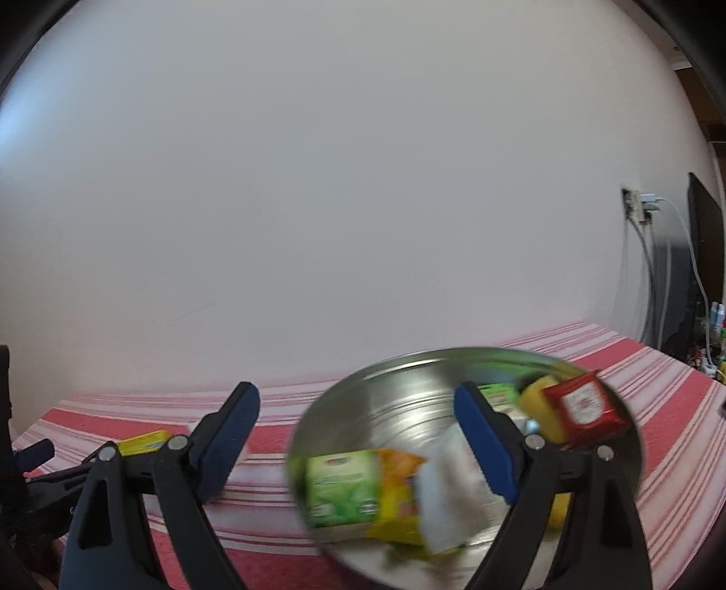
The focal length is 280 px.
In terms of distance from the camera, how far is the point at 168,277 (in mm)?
337

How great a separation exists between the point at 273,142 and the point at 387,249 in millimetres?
215

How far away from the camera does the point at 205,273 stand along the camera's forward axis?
344mm

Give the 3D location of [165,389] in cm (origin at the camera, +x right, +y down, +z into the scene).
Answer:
(-33.2, 14.6, 37.9)

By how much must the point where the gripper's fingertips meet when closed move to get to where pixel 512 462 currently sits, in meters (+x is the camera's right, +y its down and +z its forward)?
(0.043, 0.009, -0.067)

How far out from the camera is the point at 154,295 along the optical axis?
1.111 feet

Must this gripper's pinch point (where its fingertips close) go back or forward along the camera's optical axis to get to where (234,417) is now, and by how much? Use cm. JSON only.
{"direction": "back", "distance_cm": 4.0}

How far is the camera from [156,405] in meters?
0.34

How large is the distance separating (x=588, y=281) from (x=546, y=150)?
0.980 ft

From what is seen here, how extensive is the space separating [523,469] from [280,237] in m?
0.36

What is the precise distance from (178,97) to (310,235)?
31.2 centimetres

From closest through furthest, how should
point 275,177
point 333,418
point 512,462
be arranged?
point 512,462, point 333,418, point 275,177

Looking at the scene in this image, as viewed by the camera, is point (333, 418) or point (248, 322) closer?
point (333, 418)

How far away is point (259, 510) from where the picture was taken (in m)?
0.18

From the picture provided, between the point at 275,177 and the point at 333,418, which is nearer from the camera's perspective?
the point at 333,418

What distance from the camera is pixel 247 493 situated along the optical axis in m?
0.20

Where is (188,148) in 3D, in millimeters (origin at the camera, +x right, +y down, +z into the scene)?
(-238, -218, 293)

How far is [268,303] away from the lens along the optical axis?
36.8 cm

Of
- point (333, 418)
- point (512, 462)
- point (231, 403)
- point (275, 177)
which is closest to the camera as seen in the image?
point (512, 462)

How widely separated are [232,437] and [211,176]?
35.5cm

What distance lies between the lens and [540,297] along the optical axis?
17.27 inches

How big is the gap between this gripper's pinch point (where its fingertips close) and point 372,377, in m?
0.16

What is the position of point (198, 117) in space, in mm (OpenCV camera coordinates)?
(-225, -262, 279)

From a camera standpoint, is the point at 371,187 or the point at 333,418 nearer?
the point at 333,418

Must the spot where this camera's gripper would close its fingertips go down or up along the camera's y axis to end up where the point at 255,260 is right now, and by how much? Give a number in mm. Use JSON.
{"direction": "up", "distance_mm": 94}

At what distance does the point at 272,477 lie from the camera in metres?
0.22

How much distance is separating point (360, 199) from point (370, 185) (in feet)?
0.08
